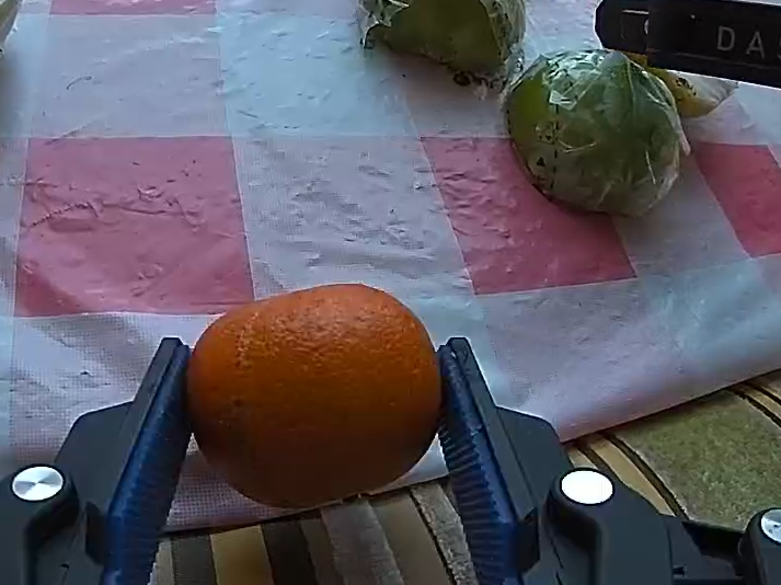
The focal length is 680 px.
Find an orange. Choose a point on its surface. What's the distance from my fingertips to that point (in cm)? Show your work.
Where the fingertips would meet: at (317, 368), depth: about 13.1 cm
Orange: at (311, 391), depth: about 9.7 cm
Forward = object depth - fingertip depth = 9.7 - 13.1 = -3.4 cm
Right of the fingertips: about -0.1 cm
Down from the fingertips: about -0.5 cm
Total distance = sqrt(forward^2 + right^2 + down^2) = sqrt((-3.4)^2 + (-0.1)^2 + (-0.5)^2) = 3.4 cm
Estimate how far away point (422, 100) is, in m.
0.217
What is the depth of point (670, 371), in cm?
16.5
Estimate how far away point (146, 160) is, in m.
0.179
